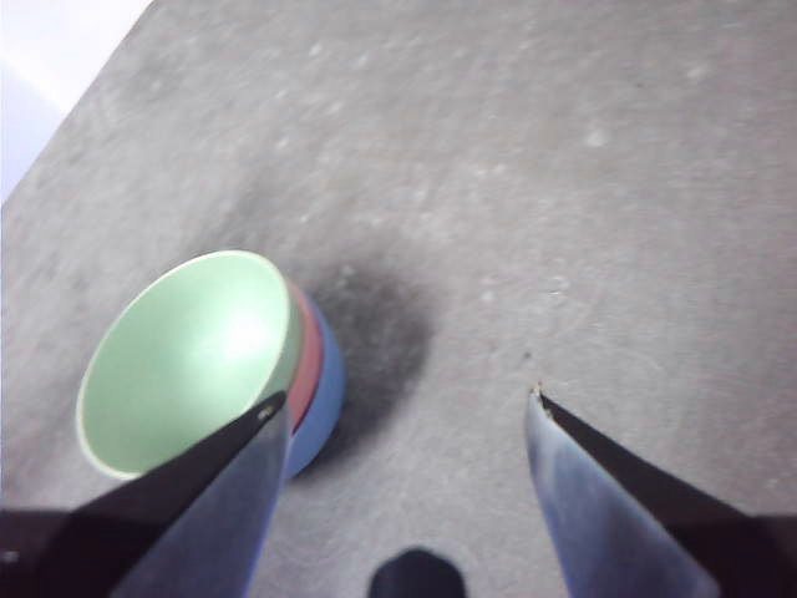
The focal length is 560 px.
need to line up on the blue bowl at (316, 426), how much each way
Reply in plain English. 54 mm left and 120 mm down in the gripper's own frame.
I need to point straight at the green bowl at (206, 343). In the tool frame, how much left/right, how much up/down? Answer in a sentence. Aligning the claw with the green bowl at (206, 343) in gripper coordinates takes 141 mm left and 101 mm down.
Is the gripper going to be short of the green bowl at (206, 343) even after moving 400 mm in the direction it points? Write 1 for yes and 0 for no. 0
